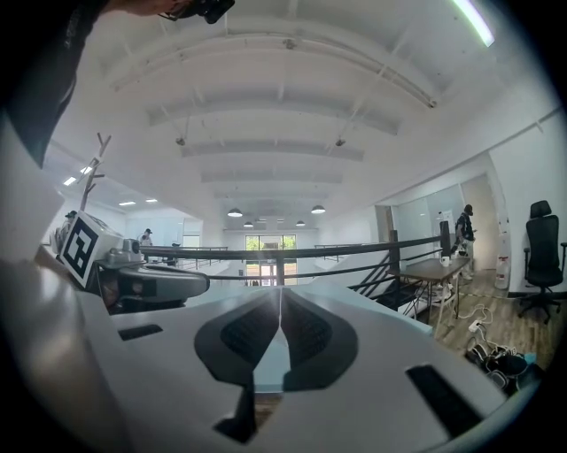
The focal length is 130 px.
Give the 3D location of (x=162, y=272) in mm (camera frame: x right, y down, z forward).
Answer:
(-123, 51, 104)

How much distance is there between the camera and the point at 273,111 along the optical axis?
7.903ft

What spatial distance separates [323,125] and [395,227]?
13.118ft

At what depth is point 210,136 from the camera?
2832 mm

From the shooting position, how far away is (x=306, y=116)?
2.521 meters

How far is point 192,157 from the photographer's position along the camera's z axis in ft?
11.517

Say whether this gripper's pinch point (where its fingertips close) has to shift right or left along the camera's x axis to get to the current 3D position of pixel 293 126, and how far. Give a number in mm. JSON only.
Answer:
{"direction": "right", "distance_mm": 256}

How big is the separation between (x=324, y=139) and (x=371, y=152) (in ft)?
5.086

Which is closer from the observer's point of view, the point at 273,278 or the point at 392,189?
the point at 273,278

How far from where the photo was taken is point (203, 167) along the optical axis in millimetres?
4065

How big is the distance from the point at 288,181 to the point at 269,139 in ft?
6.645

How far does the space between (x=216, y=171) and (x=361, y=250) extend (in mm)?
4982

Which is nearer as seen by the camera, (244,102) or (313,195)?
(244,102)

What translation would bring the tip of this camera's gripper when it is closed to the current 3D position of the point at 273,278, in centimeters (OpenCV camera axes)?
(-8.5, 44.6, 104.7)

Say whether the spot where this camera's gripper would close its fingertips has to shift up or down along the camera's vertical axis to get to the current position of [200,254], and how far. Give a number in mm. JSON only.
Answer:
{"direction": "down", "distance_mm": 229}

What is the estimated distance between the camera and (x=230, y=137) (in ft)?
10.187

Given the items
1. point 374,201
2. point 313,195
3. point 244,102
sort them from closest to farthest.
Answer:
point 244,102 → point 374,201 → point 313,195

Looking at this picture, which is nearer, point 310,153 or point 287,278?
point 287,278

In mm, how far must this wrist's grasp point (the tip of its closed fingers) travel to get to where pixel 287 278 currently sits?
1160

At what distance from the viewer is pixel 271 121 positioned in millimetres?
2700

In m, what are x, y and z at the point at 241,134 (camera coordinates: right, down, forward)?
(-1.099, -2.334, 3.032)

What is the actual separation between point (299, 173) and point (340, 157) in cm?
166.9

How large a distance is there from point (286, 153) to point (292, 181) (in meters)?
1.438

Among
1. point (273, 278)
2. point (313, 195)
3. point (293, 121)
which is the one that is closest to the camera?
point (273, 278)

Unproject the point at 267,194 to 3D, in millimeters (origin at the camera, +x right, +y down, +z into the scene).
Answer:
(-660, -1237, 5592)

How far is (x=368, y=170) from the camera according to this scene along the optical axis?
363.3 cm

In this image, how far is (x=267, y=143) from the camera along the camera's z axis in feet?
11.554
